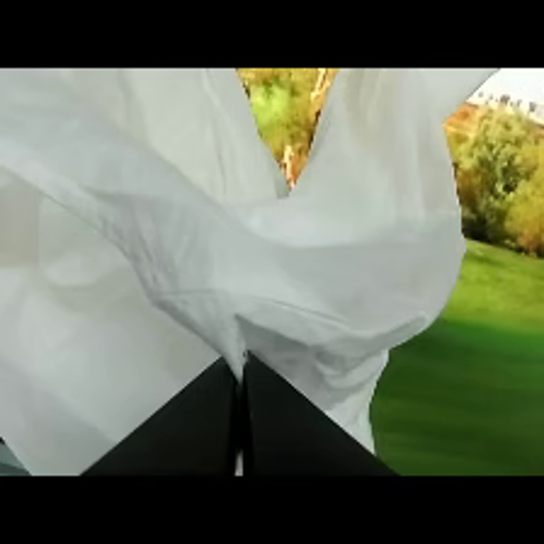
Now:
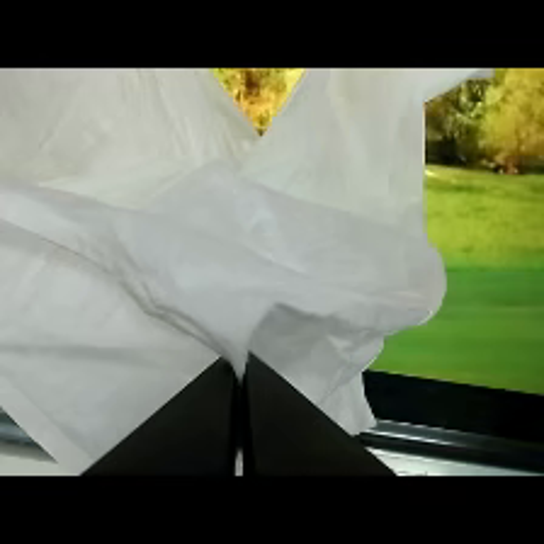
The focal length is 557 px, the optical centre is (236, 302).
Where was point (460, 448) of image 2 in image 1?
out of view
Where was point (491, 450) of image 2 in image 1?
out of view
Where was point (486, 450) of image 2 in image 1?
out of view
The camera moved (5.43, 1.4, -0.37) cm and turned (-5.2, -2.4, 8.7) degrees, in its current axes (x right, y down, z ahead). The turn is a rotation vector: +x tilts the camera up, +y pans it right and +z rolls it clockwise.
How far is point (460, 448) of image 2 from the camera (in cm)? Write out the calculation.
In image 1: out of view, so can't triangulate
Depth by eye ≈ 40.5 cm
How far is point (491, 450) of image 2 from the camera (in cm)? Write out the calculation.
In image 1: out of view, so can't triangulate
Depth by eye ≈ 40.5 cm
